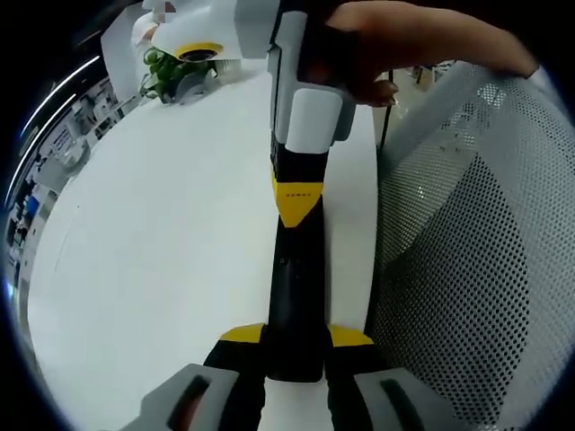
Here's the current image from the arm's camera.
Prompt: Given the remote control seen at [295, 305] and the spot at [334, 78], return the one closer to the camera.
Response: Closer: the spot at [334, 78]

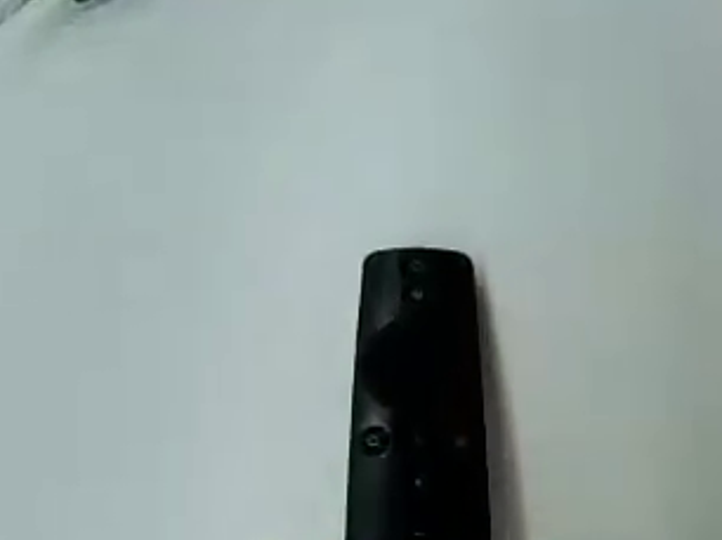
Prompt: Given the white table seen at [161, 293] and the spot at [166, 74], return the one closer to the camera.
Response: Closer: the white table seen at [161, 293]

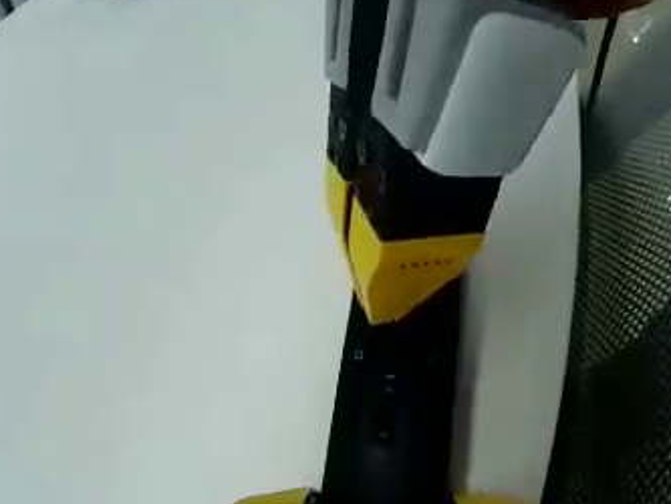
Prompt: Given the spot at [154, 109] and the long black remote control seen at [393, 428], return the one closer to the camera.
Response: Closer: the long black remote control seen at [393, 428]

